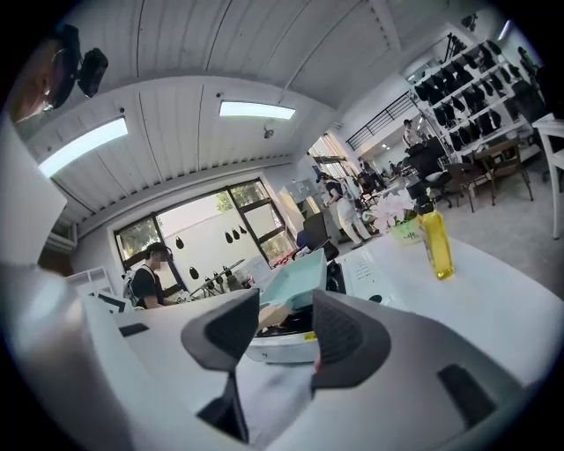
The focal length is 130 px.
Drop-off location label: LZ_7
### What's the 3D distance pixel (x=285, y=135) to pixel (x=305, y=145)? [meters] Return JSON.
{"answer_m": 0.81}

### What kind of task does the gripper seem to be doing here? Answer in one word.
Manipulation

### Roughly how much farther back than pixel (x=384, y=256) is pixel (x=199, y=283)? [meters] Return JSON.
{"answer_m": 1.84}

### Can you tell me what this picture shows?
A fisheye view from a gripper over a white table with a bottle of yellow liquid and a light teal object on it, in a large workshop-like room where several people are in the background.

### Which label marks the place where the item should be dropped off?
It's LZ_7.

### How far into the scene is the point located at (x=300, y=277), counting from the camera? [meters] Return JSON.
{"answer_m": 0.37}

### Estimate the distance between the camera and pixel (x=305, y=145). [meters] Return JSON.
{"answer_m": 3.39}

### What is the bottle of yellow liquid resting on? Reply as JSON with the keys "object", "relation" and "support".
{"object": "bottle of yellow liquid", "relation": "on", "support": "white table"}

